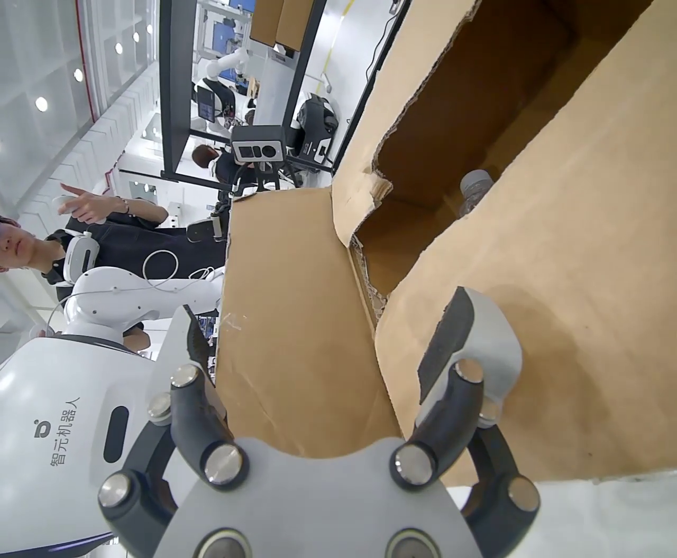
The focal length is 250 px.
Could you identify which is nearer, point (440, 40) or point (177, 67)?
point (440, 40)

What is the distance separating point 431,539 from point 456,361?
4.1cm

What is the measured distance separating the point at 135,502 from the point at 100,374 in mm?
380

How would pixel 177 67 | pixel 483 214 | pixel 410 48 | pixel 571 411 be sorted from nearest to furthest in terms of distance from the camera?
1. pixel 571 411
2. pixel 483 214
3. pixel 410 48
4. pixel 177 67

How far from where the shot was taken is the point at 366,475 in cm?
5.7

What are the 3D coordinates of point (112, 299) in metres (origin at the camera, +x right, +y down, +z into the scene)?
(-0.371, 0.030, 0.432)

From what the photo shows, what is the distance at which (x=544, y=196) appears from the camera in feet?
0.328

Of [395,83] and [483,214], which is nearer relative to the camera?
[483,214]

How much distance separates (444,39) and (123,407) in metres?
0.506

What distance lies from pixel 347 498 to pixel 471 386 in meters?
0.041

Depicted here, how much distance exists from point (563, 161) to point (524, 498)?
117mm

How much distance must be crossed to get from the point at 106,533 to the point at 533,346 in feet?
1.589

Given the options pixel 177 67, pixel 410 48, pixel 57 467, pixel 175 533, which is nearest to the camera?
pixel 175 533

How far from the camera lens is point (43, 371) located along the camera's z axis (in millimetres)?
305

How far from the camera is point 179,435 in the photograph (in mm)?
65

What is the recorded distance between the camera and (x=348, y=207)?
0.251 m

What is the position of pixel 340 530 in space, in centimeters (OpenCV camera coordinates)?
(0.3, 5.0, 5.0)

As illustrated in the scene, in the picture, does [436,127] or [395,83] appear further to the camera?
[436,127]

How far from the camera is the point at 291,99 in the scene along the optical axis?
2.211 ft

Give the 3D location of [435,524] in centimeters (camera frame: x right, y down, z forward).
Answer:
(2.2, 5.0, 5.0)

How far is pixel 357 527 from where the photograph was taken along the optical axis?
50mm

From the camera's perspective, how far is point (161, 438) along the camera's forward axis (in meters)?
0.073

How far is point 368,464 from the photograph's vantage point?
2.31 inches
